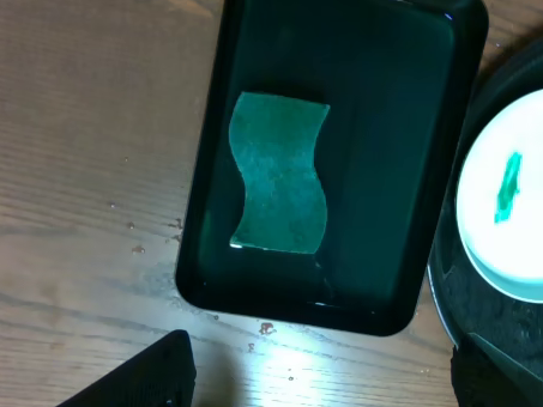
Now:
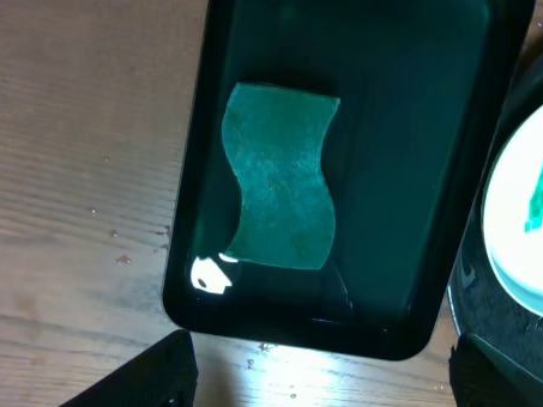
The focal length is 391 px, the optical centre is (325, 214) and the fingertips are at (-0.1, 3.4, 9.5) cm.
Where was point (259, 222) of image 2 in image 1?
[261, 211]
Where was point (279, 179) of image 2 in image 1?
[278, 173]
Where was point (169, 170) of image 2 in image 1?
[181, 170]
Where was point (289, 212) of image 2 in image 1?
[287, 202]
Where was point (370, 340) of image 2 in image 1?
[360, 322]
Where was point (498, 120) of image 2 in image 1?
[463, 121]
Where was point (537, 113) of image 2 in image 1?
[498, 116]
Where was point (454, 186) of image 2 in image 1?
[430, 181]
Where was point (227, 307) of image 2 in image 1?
[232, 290]
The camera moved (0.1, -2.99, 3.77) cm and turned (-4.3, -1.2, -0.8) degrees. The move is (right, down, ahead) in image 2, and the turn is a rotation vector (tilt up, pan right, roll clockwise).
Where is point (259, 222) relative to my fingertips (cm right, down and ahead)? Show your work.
Same point in image 1: (261, 211)
Lens distortion: small
Corrected for the turn = (261, 211) rotated by (4.3, 1.2, 0.8) degrees = (269, 181)
Shift in y = 181 - 222 = -41 px
Pixels from centre = 181 - 214 = -33 px
Depth = (focal length × move down - pixels from centre × move ahead) / shift = (391 × (-2.99) - (-33) × 3.77) / (-41) = (-1169.09 - (-124.41)) / (-41) = -1044.68 / (-41) = 25.5 cm
Right of the camera = (x - centre x) × depth / focal length = (259 - 325) × 25.5 / 391 = -4.3 cm
Down from the camera = (y - centre y) × depth / focal length = (222 - 214) × 25.5 / 391 = 0.5 cm
From the fingertips = (right, down, depth) - fingertips = (-4.3, 0.5, 25.5) - (-0.1, 3.4, 9.5) = (-4.2, -2.9, 16.0) cm
Between the fingers? no
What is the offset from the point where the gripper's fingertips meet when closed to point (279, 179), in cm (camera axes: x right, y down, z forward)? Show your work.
Same point in image 1: (278, 173)
Lens distortion: small
Corrected for the turn = (278, 173) rotated by (4.3, 1.2, 0.8) degrees = (287, 143)
Shift in y = 143 - 179 = -36 px
Pixels from centre = 143 - 214 = -71 px
Depth = (focal length × move down - pixels from centre × move ahead) / shift = (391 × (-2.99) - (-71) × 3.77) / (-36) = (-1169.09 - (-267.67)) / (-36) = -901.42 / (-36) = 25.0 cm
Right of the camera = (x - centre x) × depth / focal length = (279 - 325) × 25.0 / 391 = -2.9 cm
Down from the camera = (y - centre y) × depth / focal length = (179 - 214) × 25.0 / 391 = -2.2 cm
From the fingertips = (right, down, depth) - fingertips = (-2.9, -2.2, 25.0) - (-0.1, 3.4, 9.5) = (-2.8, -5.6, 15.5) cm
Between the fingers? no
